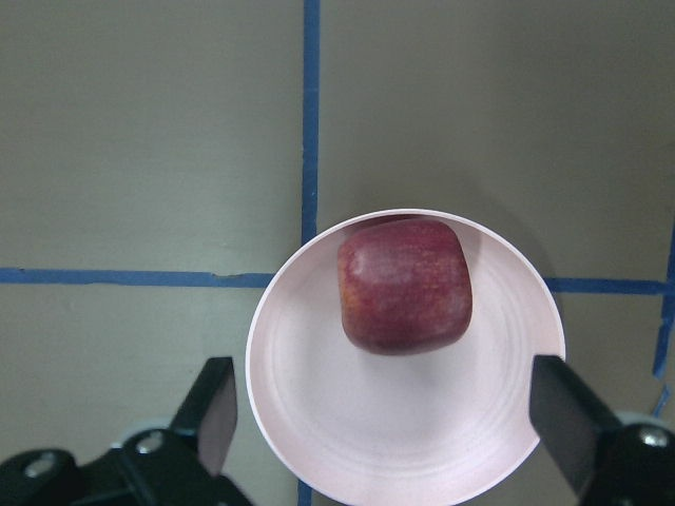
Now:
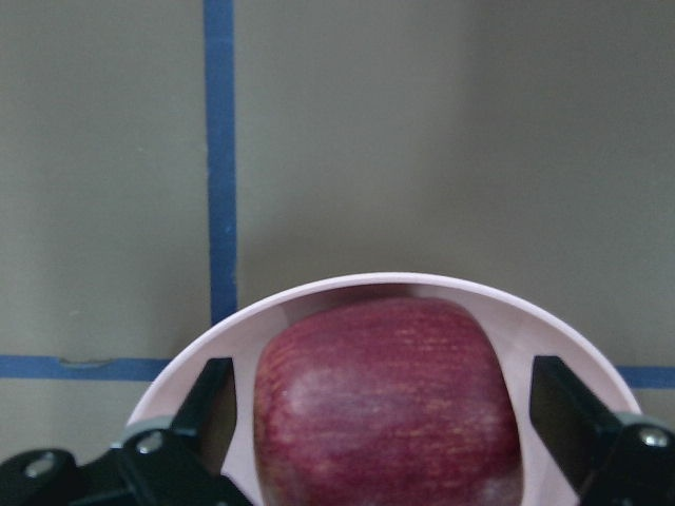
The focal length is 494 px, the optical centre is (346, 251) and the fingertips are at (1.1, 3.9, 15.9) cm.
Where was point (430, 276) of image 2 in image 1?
[428, 211]
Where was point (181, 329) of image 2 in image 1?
[284, 252]
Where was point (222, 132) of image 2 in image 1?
[311, 139]
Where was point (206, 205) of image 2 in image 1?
[301, 180]
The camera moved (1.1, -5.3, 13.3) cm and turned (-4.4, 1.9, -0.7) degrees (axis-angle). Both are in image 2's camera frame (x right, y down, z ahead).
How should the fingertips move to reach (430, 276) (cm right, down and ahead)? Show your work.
Same point in image 1: (428, 211)
Lens distortion: small
Corrected for the turn = (428, 211) rotated by (4.4, -1.9, 0.7) degrees = (413, 174)
Parallax in y = 174 − 276 = -102 px
Pixels from centre = 174 − 251 = -77 px
Depth = (focal length × move down − pixels from centre × move ahead) ÷ parallax = (494 × (-5.3) − (-77) × 13.3) ÷ (-102) = (-2618.2 − (-1024.1)) ÷ (-102) = -1594.1 ÷ (-102) = 15.6 cm
Right of the camera = (x − centre x) × depth ÷ focal length = (430 − 346) × 15.6 ÷ 494 = 2.7 cm
Down from the camera = (y − centre y) × depth ÷ focal length = (276 − 251) × 15.6 ÷ 494 = 0.8 cm
Offset = (right, down, depth) − fingertips = (2.7, 0.8, 15.6) − (1.1, 3.9, 15.9) = (1.6, -3.1, -0.3) cm
Would the fingertips close on that exact spot? no
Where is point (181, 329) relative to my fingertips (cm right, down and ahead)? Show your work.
Same point in image 1: (284, 252)
Lens distortion: small
Corrected for the turn = (284, 252) rotated by (4.4, -1.9, 0.7) degrees = (267, 213)
Parallax in y = 213 − 329 = -116 px
Pixels from centre = 213 − 251 = -38 px
Depth = (focal length × move down − pixels from centre × move ahead) ÷ parallax = (494 × (-5.3) − (-38) × 13.3) ÷ (-116) = (-2618.2 − (-505.4)) ÷ (-116) = -2112.8 ÷ (-116) = 18.2 cm
Right of the camera = (x − centre x) × depth ÷ focal length = (181 − 346) × 18.2 ÷ 494 = -6.1 cm
Down from the camera = (y − centre y) × depth ÷ focal length = (329 − 251) × 18.2 ÷ 494 = 2.9 cm
Offset = (right, down, depth) − fingertips = (-6.1, 2.9, 18.2) − (1.1, 3.9, 15.9) = (-7.2, -1.0, 2.3) cm
Would the fingertips close on that exact spot? no
